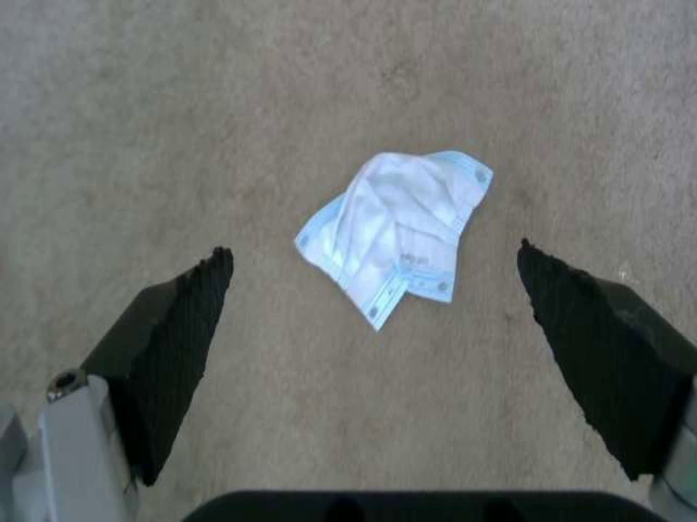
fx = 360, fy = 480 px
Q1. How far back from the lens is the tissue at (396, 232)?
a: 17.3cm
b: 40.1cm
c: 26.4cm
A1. c

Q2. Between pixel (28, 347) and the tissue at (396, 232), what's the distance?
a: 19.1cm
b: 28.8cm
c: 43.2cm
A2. b

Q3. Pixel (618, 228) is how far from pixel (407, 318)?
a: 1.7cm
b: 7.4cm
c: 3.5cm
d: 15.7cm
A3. d

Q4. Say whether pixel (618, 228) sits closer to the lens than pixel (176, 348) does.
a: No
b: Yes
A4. a

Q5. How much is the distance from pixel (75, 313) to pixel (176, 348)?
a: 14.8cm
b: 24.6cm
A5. b

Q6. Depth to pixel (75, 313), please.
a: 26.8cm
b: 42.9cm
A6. a

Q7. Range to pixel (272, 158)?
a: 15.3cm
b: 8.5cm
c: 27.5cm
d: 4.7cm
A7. c

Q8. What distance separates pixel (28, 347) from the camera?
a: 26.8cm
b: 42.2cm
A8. a

